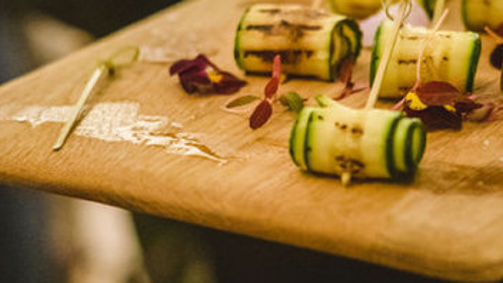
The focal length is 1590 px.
<question>real length of the grilled courgette roll seen at (356, 142)?</question>
<answer>about 1.7 inches</answer>
<question>The wooden skewer seen at (92, 83) to the wooden serving board seen at (455, 177), how far?</question>
<answer>about 5.6 inches</answer>
